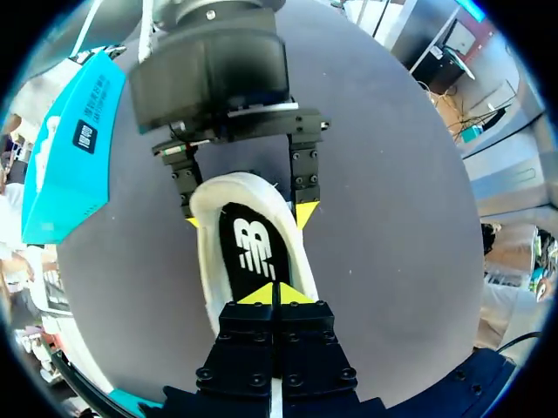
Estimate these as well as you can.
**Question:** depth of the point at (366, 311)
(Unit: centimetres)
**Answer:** I'd say 18.9 cm.

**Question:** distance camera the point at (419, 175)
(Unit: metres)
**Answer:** Depth: 0.211 m.

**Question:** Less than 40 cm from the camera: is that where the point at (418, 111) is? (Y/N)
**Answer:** Y

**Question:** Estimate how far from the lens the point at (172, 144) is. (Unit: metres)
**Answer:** About 0.116 m from the camera.

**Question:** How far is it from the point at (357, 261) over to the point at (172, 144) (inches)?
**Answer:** About 8.7 in apart.

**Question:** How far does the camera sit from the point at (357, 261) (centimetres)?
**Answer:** Maybe 19.7 cm.

